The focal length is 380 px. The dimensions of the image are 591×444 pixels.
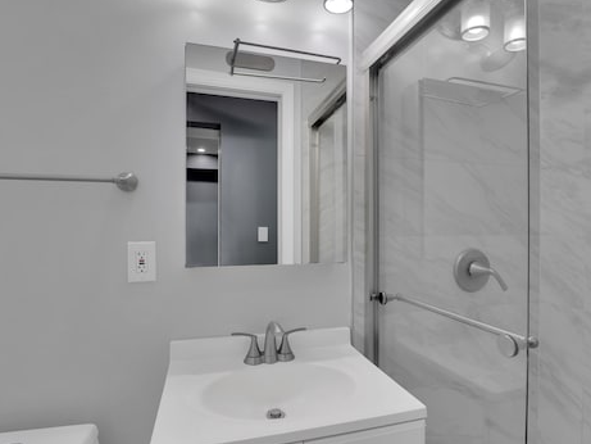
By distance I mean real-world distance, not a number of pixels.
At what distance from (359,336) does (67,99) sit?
1.19m

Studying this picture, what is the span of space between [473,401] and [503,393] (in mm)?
111

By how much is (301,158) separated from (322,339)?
61 cm

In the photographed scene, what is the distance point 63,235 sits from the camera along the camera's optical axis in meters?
1.13

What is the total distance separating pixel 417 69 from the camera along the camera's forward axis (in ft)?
3.72

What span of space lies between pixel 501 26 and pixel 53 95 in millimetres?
1203

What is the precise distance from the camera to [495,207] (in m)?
0.90

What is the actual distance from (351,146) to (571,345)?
1.03 metres

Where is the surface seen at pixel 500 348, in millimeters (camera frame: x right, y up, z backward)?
(508, -312, -903)

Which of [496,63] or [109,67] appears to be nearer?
[496,63]

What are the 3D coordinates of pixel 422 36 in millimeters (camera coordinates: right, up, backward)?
(376, 544, -1102)

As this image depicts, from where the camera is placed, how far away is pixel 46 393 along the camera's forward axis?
1.11 metres

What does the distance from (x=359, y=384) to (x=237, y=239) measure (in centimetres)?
56

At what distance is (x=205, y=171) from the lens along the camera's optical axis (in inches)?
47.0

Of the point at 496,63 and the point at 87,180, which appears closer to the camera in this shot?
the point at 496,63

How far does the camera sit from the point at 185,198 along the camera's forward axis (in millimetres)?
1193

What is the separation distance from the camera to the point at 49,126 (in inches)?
44.4

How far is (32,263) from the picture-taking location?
111cm

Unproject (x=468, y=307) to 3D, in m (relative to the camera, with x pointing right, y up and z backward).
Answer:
(0.46, -0.23, -0.98)

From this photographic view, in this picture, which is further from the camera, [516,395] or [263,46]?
[263,46]

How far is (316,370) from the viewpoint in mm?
1138
